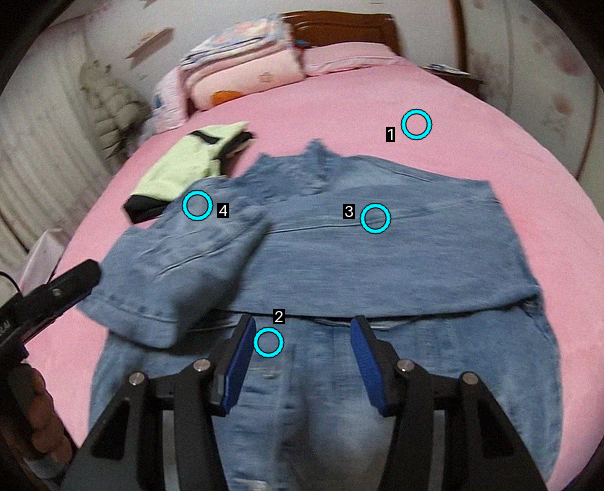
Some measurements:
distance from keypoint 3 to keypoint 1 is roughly 340 mm
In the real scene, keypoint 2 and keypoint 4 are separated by 265 mm, point to point.
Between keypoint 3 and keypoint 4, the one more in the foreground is keypoint 3.
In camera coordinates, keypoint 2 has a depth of 193 mm.
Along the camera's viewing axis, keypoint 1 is 407 mm out.
